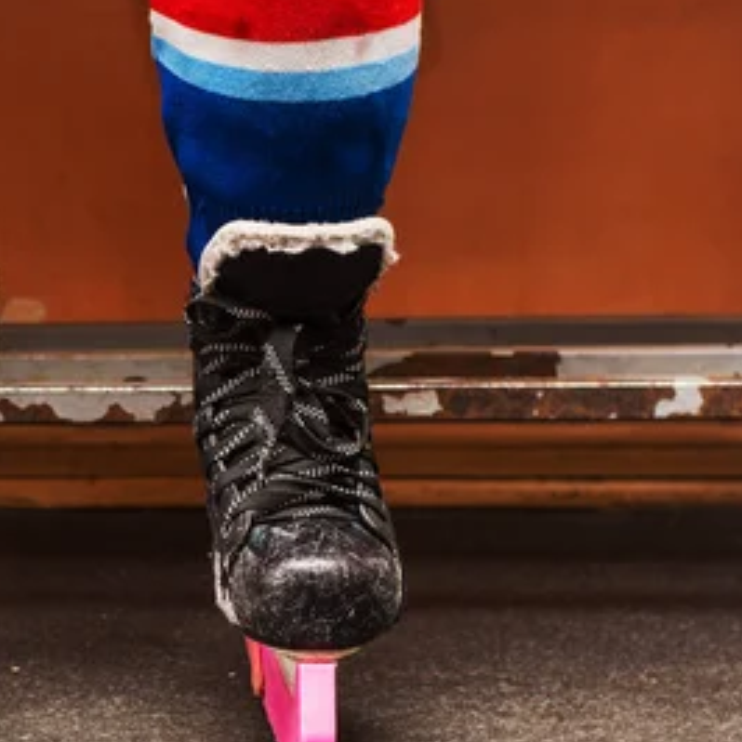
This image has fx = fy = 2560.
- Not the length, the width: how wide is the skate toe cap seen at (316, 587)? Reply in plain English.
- Something like 77 millimetres.
